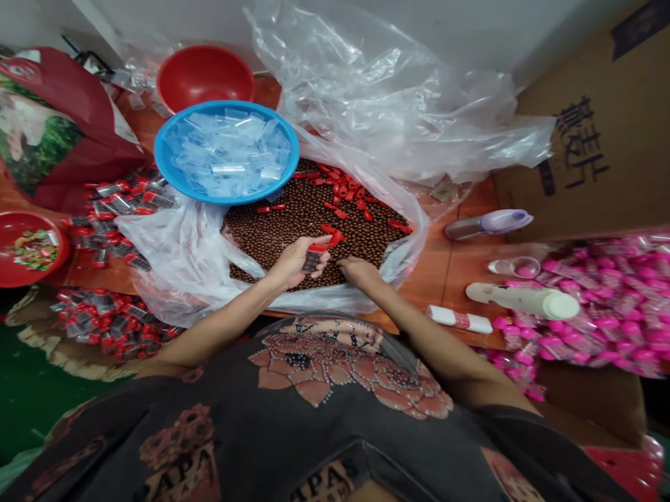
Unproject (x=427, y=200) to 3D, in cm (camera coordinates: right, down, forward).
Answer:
(24.0, -18.1, 66.1)

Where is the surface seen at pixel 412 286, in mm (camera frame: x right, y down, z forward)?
(193, 122, 630)

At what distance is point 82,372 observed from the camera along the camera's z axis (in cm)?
52.5

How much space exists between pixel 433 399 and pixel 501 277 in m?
0.63

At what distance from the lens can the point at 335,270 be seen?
567mm

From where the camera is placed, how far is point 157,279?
1.681ft

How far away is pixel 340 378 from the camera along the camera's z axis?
7.32 inches

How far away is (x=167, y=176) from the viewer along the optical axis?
42.8 centimetres

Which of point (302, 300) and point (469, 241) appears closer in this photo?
point (302, 300)

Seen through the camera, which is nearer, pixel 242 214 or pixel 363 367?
pixel 363 367

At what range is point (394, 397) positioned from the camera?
0.586ft

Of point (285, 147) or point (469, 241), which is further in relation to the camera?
point (469, 241)

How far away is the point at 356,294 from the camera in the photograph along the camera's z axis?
0.55 metres

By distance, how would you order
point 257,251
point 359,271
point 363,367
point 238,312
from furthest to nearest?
point 257,251
point 359,271
point 238,312
point 363,367

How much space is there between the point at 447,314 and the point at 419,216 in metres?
0.34

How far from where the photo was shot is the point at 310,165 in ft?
1.97

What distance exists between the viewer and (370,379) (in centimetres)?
19.1

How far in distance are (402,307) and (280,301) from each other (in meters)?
0.25

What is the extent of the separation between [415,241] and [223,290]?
1.590 feet

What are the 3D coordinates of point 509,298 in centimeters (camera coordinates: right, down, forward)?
(36.1, 13.4, 55.9)

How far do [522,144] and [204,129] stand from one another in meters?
0.61

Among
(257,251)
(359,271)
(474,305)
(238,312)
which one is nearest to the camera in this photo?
(238,312)

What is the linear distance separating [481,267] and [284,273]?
607mm
